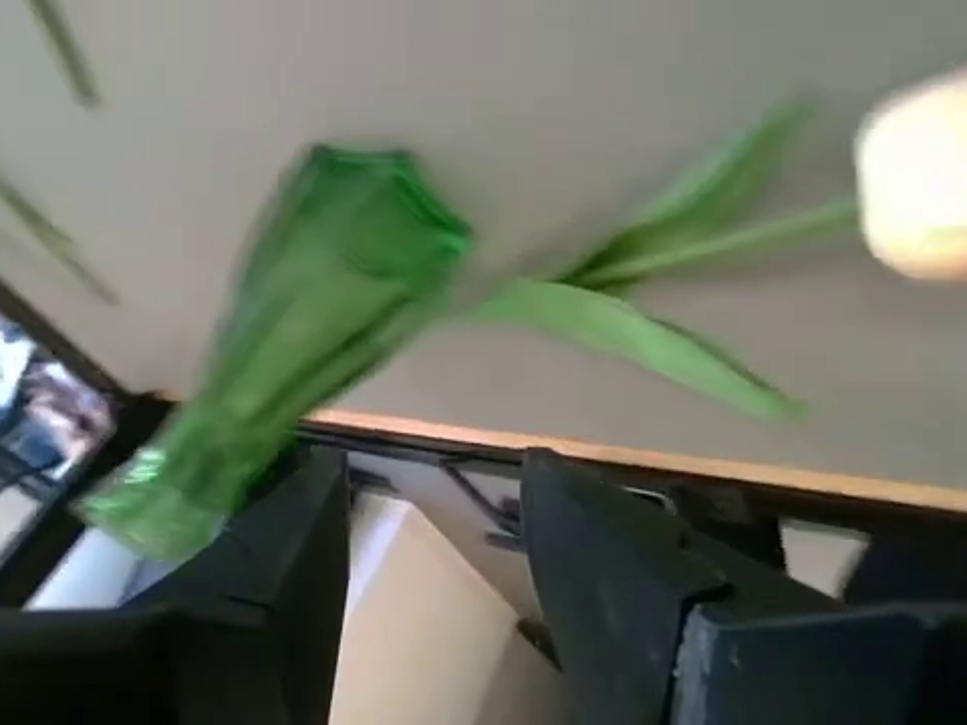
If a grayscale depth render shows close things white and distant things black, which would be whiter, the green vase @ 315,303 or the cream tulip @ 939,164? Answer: The cream tulip.
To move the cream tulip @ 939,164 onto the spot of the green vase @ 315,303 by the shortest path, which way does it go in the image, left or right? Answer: Left.
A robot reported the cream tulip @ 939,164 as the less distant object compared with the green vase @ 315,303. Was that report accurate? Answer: Yes.
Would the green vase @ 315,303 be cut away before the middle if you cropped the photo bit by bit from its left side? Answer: Yes.
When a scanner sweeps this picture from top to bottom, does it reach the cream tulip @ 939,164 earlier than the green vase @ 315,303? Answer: Yes.
